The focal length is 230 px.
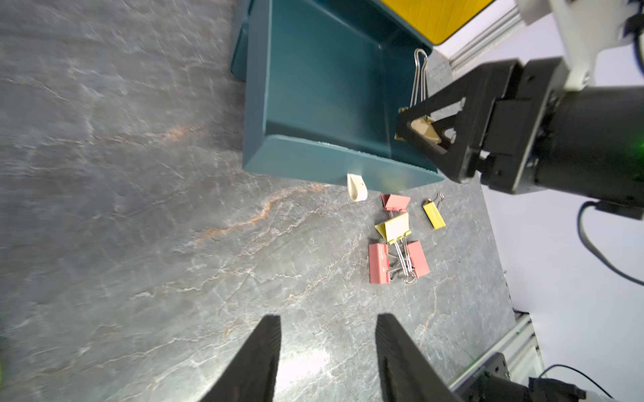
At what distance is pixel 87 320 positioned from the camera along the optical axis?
0.543 feet

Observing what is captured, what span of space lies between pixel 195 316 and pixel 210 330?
1.8 centimetres

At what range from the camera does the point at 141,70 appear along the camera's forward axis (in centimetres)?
22.2

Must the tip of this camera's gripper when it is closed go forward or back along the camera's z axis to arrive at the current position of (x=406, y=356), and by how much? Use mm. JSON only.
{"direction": "back", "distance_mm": 30}

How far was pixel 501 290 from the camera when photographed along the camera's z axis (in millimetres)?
537

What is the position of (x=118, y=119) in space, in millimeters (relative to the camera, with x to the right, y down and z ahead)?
(-185, -66, 203)

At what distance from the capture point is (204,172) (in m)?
0.233

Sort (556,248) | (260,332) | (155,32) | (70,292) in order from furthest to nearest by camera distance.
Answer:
(556,248) > (155,32) > (70,292) > (260,332)

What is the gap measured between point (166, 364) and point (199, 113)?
22.1cm

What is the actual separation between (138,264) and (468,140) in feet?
0.857

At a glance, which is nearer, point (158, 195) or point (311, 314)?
point (158, 195)

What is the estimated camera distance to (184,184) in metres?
0.220

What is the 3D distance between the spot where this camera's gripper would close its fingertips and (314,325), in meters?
0.188

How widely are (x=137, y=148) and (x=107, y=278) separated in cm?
10.5

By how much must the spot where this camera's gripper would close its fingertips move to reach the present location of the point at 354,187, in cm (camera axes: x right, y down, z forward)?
(2.6, -5.9, 10.6)

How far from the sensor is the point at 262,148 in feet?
0.468

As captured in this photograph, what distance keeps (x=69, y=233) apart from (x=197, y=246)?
0.086m

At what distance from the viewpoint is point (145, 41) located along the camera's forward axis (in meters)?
0.230

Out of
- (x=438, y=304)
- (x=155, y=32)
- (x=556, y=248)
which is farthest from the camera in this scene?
(x=556, y=248)

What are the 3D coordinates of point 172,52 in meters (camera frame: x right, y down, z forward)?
(-0.163, -0.146, 0.242)

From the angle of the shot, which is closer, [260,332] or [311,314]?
[260,332]

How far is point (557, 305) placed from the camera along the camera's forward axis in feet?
1.814

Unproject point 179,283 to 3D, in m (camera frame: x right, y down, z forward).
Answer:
(-0.129, 0.071, 0.200)

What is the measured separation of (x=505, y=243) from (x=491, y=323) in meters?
0.229

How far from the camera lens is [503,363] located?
45.8 centimetres

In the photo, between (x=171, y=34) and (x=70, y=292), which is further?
(x=171, y=34)

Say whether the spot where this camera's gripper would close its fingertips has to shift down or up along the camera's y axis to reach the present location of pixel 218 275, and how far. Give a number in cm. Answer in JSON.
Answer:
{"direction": "down", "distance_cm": 2.0}
